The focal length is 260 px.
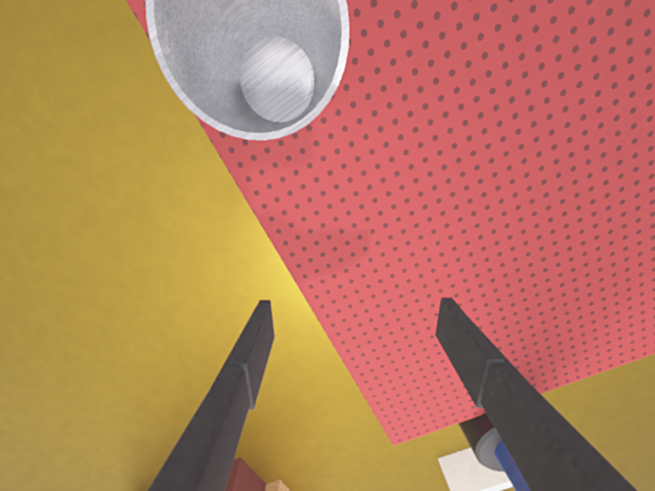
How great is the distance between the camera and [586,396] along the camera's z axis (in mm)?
1513

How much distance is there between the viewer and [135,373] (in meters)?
1.331

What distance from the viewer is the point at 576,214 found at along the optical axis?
22.1 centimetres

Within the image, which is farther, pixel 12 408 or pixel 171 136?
pixel 12 408

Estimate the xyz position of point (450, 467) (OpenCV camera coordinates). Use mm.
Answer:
(764, 1380, 1586)

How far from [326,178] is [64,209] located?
1.347 metres

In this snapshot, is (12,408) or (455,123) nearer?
(455,123)

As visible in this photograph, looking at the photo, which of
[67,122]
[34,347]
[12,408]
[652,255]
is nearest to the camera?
[652,255]

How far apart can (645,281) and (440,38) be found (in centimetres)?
29.9

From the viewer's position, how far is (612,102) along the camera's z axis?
192mm

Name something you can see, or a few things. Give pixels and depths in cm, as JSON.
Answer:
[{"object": "cup", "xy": [251, 59], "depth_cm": 17.1}]

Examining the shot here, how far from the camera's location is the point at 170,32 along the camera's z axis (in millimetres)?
110

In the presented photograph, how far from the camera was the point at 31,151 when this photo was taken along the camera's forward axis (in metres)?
0.955

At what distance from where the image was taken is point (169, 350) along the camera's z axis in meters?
1.288

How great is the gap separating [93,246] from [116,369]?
0.684 metres

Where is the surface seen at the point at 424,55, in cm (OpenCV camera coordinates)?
(6.7, -13.1, 17.7)

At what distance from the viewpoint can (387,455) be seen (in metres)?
1.631

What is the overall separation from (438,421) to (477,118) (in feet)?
1.068
